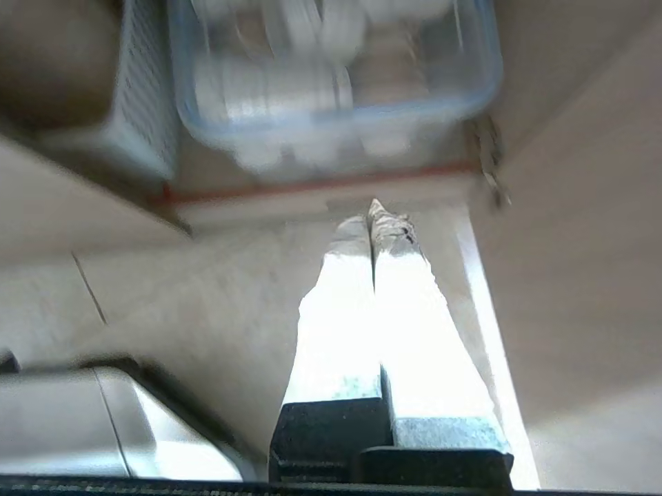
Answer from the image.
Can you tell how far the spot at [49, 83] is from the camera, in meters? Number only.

0.437

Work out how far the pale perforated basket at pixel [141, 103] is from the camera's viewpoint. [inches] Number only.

19.9

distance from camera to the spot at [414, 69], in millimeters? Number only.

430

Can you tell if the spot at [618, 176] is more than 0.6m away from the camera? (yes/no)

No

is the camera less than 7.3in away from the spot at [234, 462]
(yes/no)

No

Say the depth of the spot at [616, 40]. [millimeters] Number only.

281

